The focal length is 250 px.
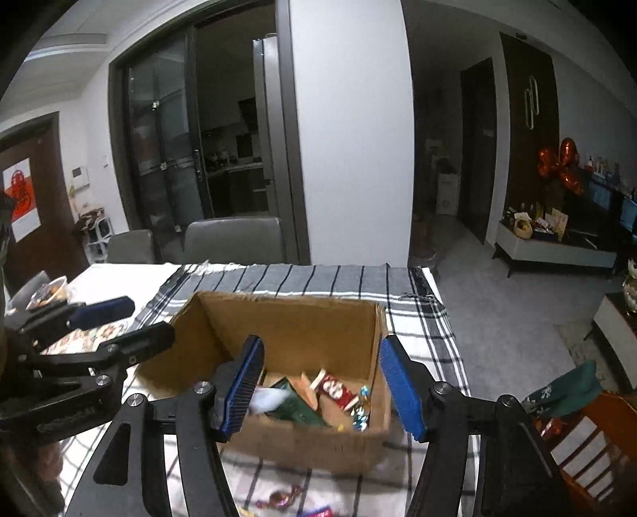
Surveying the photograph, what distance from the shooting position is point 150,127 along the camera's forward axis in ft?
4.08

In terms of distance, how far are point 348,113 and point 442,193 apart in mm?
2447

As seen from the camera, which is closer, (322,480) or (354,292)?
(322,480)

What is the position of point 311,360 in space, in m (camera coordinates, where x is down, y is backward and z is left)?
(0.117, -0.318, 0.015)

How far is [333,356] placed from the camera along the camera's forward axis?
307mm

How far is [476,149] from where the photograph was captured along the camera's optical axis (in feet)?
7.25

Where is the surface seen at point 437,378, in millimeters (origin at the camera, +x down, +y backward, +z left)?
(158, -318, -175)

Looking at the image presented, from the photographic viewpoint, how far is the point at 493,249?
2082 mm

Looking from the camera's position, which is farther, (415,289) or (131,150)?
(131,150)

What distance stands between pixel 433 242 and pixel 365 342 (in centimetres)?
240.3

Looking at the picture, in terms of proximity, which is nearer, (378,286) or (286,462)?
(286,462)

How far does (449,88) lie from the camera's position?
2.25 meters

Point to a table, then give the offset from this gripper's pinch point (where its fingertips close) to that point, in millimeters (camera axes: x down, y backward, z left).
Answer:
(120, 275), offset (-32, -566, 765)

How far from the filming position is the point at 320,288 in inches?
21.70

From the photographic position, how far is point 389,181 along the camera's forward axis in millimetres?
1200

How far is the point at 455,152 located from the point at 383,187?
2406mm

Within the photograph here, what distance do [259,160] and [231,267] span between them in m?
3.03

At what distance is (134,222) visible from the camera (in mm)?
1626
